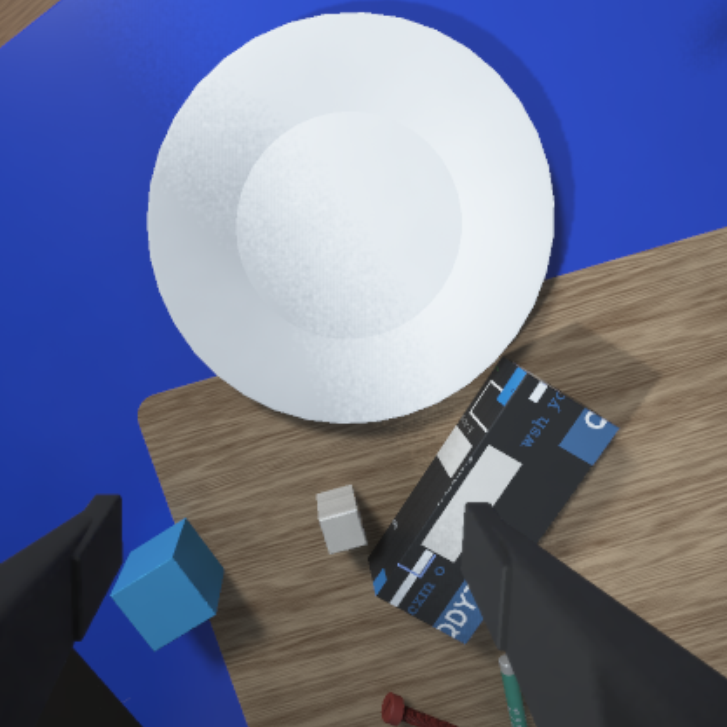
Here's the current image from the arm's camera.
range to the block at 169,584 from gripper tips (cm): 26.0
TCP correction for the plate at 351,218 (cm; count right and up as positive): +3.4, +7.7
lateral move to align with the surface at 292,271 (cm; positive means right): -0.3
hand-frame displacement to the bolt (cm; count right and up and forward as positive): +8.5, -27.6, +24.0
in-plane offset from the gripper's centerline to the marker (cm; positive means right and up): +15.7, -27.1
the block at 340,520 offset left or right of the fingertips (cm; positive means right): +2.8
